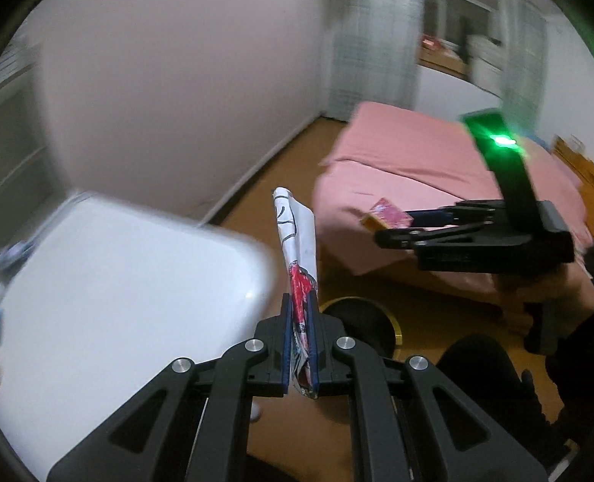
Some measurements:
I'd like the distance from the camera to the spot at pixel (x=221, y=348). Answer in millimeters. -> About 141 mm
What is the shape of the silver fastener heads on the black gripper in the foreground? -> Round
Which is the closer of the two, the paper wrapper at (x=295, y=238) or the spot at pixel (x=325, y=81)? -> The paper wrapper at (x=295, y=238)
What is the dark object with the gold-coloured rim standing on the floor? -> It appears to be a bin.
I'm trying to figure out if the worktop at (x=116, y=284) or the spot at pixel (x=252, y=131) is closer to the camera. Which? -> The worktop at (x=116, y=284)
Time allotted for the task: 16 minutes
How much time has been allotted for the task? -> The time allotted for the task is 16 minutes.
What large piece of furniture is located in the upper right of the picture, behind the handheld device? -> It is a bed.
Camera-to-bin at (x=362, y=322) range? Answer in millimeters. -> About 679 mm
